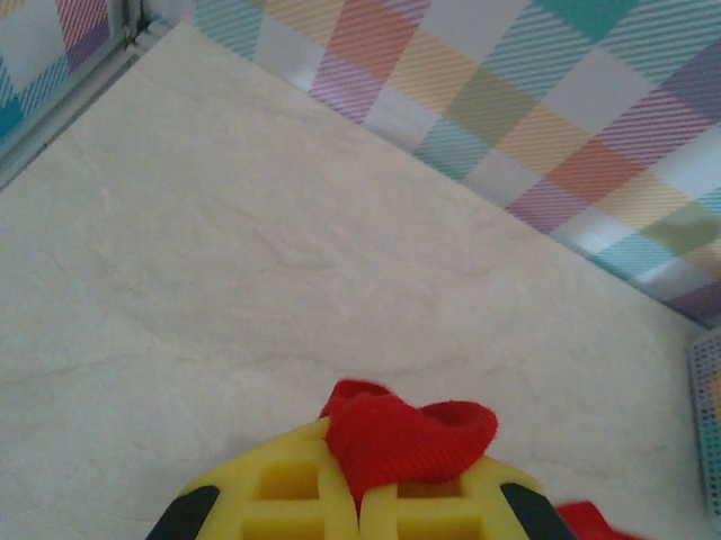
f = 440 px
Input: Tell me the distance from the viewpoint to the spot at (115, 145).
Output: ~48.4 cm
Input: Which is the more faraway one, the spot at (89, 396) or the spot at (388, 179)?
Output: the spot at (388, 179)
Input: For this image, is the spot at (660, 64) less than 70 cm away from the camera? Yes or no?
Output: yes
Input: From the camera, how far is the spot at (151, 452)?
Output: ~38.2 cm
